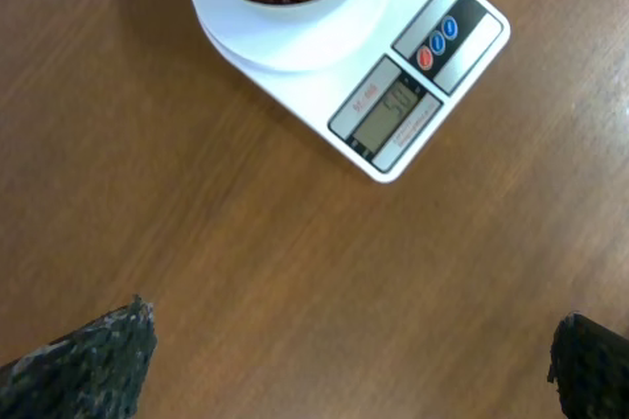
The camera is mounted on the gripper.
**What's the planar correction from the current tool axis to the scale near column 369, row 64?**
0.007 metres to the right, then 0.013 metres up.

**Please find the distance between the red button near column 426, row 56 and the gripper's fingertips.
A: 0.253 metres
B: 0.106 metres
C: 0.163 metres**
A: 0.253 metres

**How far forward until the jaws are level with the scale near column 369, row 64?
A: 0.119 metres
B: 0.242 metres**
B: 0.242 metres

